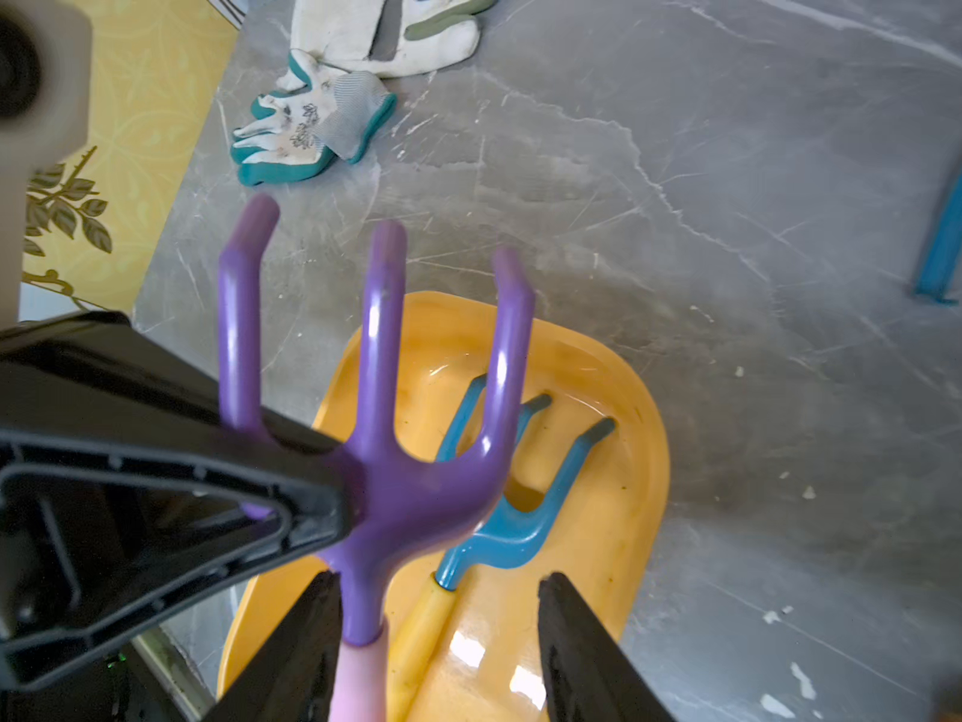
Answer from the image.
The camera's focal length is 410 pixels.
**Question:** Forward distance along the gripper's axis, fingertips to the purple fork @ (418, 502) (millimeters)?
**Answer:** 16 millimeters.

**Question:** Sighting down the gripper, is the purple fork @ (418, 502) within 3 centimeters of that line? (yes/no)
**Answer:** Yes.

